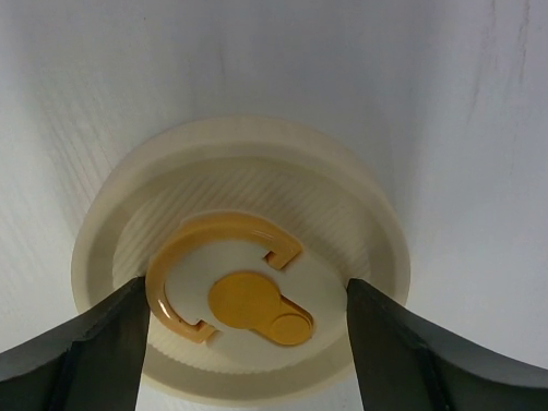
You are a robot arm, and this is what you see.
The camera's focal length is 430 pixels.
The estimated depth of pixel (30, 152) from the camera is 13.2 cm.
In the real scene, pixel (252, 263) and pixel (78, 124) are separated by 6.9 cm, point to point.
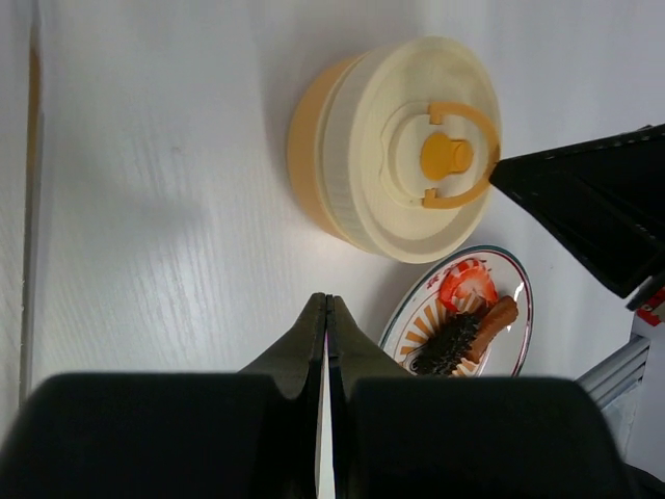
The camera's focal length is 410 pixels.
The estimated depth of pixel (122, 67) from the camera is 18.3 cm.
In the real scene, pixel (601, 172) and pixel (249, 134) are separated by 16.8 cm, point to point.
